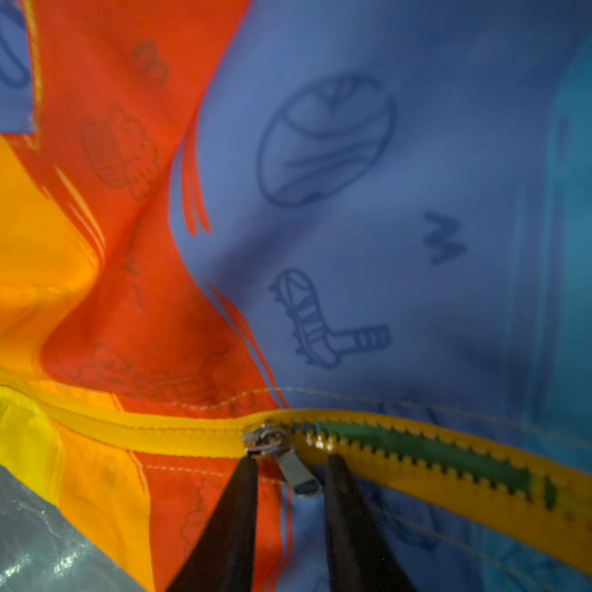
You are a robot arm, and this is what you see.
Robot, how far are your fingertips from the zipper slider at pixel (267,440)? In cm, please. Leave out the unit. 1.0
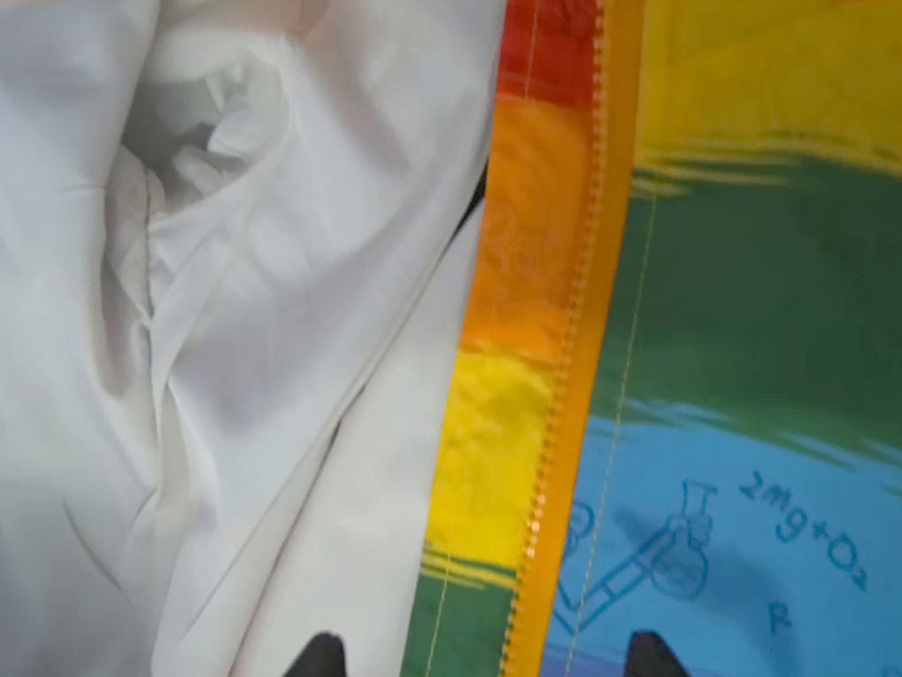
Robot, how far are your fingertips from the rainbow jacket at pixel (483,244)? In cm, please. Leave out the unit. 8.3
